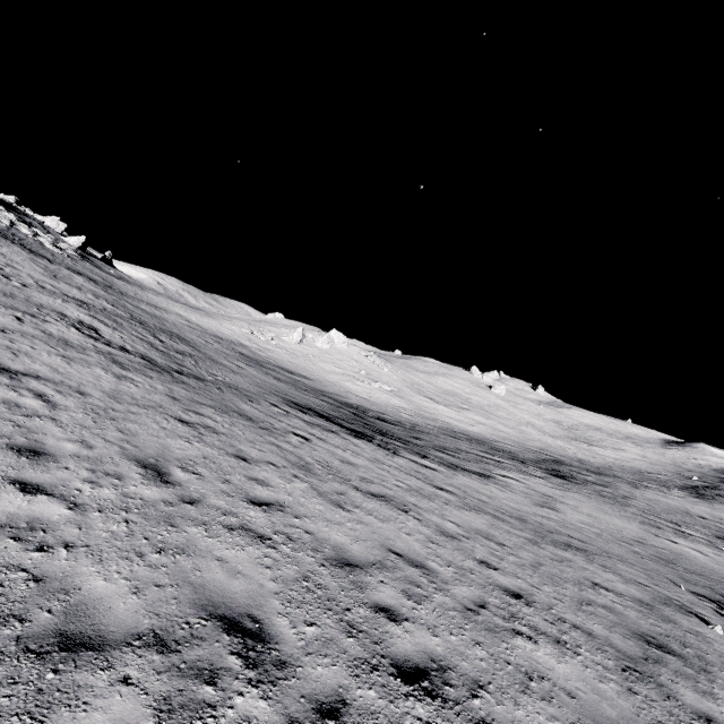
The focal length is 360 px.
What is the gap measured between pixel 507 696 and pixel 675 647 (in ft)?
20.3

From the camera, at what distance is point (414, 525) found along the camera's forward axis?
31.0 ft

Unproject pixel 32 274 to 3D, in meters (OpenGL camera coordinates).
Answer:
(-19.46, 5.17, -21.36)

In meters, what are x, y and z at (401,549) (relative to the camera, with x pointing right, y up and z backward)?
(0.85, -4.10, -7.93)

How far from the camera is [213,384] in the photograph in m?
15.8

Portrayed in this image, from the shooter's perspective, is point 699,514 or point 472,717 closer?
point 472,717

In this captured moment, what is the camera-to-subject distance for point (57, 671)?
10.9 ft

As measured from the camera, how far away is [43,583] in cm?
409

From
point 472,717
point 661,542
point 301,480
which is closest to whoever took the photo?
point 472,717

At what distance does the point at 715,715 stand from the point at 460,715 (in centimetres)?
551

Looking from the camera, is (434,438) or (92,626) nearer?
(92,626)

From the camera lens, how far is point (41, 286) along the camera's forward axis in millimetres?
19750

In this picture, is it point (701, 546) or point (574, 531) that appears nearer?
point (574, 531)

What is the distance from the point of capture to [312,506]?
8336mm

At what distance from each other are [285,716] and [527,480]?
22449 millimetres

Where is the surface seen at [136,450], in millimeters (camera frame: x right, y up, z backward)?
(-4771, -1877, -7652)

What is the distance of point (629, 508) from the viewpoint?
24.2m

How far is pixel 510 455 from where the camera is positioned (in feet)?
103

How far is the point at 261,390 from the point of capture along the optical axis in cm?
1858

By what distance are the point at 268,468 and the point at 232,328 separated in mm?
37587

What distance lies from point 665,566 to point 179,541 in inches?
705

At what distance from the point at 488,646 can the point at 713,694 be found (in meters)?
5.02

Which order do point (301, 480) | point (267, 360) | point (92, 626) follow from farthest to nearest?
point (267, 360)
point (301, 480)
point (92, 626)
